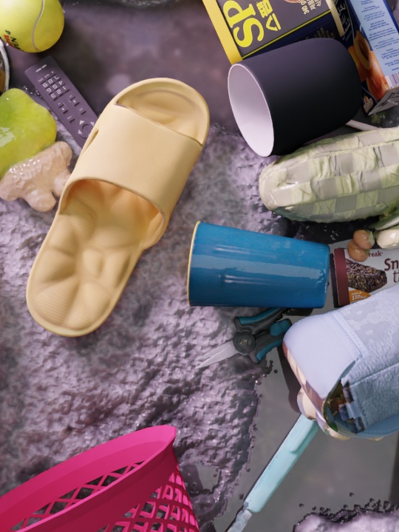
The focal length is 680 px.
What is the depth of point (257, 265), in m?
0.576
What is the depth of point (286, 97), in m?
0.579
